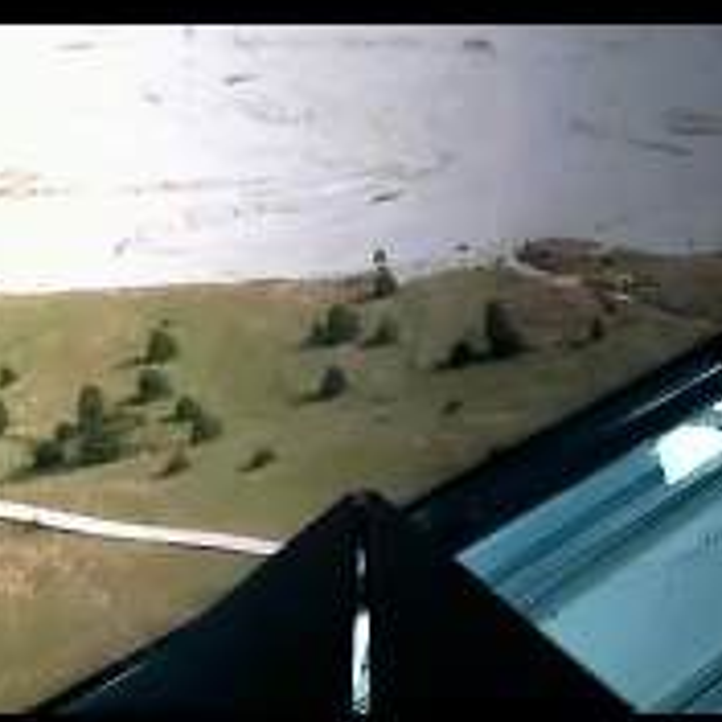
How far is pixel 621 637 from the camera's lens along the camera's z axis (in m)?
0.444

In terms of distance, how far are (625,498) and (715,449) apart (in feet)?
0.197

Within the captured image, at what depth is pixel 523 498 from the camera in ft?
1.363

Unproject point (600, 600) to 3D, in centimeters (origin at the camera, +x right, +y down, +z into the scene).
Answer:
(10.6, 10.7, 43.7)

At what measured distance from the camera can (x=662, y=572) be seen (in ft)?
1.494

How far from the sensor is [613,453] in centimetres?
44.0

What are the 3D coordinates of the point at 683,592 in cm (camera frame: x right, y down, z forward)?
(15.1, 10.9, 46.3)

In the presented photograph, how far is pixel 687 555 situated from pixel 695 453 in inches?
1.90

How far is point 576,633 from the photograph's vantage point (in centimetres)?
43.0

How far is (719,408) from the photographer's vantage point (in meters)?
0.473

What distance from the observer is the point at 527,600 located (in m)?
0.419

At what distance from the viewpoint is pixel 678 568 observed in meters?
0.461

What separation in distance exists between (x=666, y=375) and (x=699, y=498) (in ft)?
0.205

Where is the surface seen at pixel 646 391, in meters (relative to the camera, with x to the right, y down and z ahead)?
(0.128, 0.014, 0.448)

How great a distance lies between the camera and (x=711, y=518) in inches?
18.52
